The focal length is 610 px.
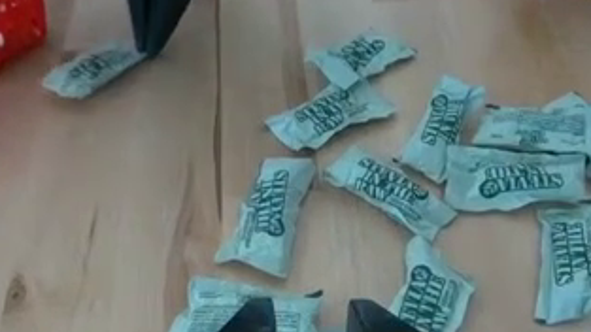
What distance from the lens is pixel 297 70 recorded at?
321 mm

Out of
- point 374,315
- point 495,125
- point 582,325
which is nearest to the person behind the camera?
point 374,315

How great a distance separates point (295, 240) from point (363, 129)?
7.0 centimetres

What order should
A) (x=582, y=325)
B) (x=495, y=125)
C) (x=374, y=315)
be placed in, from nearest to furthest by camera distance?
(x=374, y=315) → (x=582, y=325) → (x=495, y=125)

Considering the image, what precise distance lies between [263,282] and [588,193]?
0.464ft

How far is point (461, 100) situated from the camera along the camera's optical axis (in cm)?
29.0

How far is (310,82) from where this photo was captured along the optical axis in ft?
1.03

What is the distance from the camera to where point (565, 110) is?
0.953 feet

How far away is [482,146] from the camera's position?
0.28 meters

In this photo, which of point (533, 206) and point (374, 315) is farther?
point (533, 206)

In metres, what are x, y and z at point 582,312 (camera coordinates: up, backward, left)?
(-0.053, -0.223, -0.103)

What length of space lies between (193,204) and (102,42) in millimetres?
129

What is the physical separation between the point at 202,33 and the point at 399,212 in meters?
0.16

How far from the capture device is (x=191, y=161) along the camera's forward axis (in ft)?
0.92

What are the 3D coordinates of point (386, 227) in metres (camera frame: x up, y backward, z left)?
(-0.026, -0.255, -0.037)

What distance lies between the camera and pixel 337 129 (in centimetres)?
28.7

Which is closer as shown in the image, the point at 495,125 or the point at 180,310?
the point at 180,310

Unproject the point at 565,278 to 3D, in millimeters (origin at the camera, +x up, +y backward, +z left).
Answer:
(-42, -232, -101)

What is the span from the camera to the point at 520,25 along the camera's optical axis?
34.2 cm

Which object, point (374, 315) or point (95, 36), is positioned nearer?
point (374, 315)

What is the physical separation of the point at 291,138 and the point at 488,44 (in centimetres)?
12.4

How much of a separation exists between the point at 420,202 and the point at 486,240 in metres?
0.03

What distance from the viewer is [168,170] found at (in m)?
0.28
